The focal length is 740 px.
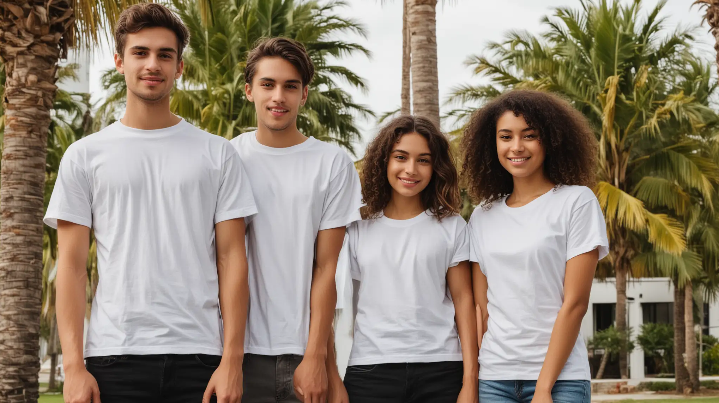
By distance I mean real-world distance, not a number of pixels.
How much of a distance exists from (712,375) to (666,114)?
2010 centimetres

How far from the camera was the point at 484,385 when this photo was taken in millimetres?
3014

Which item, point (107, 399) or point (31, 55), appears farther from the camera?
point (31, 55)

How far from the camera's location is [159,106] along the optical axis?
282 cm

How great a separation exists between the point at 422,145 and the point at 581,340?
1.08 m

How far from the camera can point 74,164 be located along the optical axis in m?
2.71

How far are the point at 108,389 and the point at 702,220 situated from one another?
25.0 meters

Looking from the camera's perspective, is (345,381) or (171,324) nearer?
(171,324)

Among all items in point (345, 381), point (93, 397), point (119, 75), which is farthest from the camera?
point (119, 75)

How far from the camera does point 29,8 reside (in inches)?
316

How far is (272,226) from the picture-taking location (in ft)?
9.88

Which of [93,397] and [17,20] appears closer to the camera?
[93,397]

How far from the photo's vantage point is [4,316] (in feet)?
26.8

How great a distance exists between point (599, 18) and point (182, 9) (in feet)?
39.6

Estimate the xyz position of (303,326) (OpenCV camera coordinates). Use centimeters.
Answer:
(-23, 51, 298)

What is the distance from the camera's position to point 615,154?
19113mm

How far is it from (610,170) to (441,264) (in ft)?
57.1

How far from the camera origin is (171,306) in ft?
8.74

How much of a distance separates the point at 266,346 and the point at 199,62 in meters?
19.5

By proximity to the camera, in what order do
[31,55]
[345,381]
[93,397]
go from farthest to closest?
1. [31,55]
2. [345,381]
3. [93,397]

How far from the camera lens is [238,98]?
68.1ft

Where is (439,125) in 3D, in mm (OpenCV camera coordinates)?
(1011, -958, 9298)

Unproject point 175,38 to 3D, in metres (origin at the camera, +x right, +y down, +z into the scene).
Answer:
(-0.71, -0.63, 2.85)
